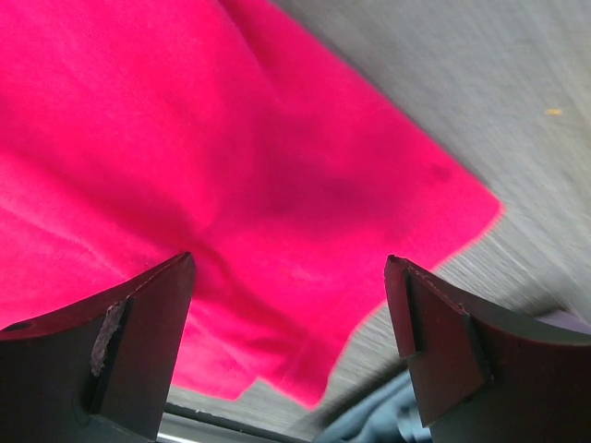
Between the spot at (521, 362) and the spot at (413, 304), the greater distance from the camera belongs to the spot at (413, 304).
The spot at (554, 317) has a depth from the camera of 8.9 inches.
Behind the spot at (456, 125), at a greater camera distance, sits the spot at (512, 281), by 2.6 inches.
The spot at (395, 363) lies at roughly 9.9 inches from the camera.
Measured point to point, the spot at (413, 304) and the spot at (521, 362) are 2.3 inches apart.
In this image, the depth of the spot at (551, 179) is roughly 6.8 inches.
